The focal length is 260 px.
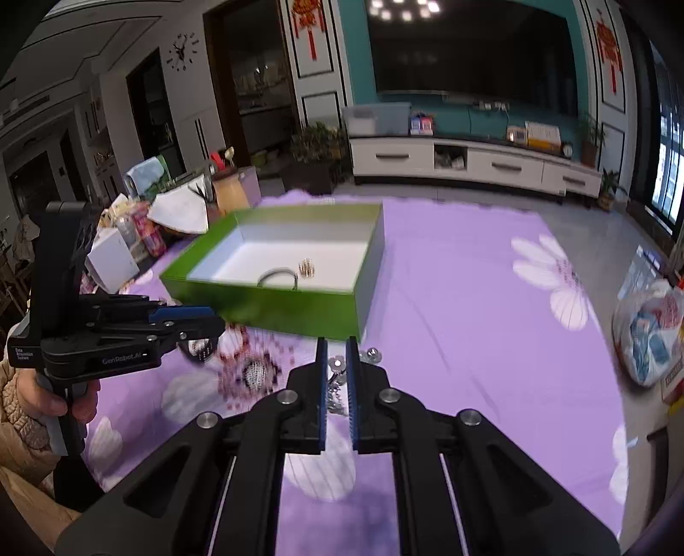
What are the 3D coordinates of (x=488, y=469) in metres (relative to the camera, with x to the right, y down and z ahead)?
(0.037, 0.047, 0.044)

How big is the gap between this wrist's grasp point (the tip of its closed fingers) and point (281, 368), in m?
0.154

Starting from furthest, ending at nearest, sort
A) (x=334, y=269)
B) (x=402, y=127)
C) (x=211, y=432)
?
(x=402, y=127) → (x=334, y=269) → (x=211, y=432)

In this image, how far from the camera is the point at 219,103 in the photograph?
2066mm

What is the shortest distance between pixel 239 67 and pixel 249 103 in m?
0.859

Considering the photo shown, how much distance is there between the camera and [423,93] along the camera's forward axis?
1.530 m

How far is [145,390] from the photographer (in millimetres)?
240

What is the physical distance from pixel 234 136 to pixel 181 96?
0.913 metres

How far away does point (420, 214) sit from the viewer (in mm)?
495

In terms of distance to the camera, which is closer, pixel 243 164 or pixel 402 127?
pixel 402 127

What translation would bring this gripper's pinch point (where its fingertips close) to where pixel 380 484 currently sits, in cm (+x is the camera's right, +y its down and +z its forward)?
(3.2, 12.3, 2.6)

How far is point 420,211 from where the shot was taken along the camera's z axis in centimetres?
50.2

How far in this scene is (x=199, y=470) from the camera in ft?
0.152

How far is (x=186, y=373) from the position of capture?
261 millimetres

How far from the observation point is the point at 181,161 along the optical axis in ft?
8.735

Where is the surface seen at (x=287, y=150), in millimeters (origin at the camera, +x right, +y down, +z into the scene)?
(-740, -1891, 3517)

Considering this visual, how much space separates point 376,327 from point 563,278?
30.4cm

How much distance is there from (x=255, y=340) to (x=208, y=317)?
11.5cm

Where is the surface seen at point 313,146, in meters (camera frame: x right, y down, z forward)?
(-0.195, -1.047, 1.908)

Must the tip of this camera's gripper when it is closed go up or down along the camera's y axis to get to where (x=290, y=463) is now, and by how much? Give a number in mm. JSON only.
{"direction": "down", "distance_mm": 118}

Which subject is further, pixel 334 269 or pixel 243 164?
pixel 243 164

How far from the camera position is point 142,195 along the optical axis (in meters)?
0.578

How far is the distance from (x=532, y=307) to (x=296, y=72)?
7.756ft

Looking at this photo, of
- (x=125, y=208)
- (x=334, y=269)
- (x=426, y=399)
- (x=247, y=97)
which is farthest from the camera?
(x=247, y=97)

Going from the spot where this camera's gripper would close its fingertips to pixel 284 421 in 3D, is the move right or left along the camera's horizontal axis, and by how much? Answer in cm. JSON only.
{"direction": "left", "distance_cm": 1.8}

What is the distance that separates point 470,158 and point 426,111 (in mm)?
541

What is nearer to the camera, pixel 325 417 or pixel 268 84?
pixel 325 417
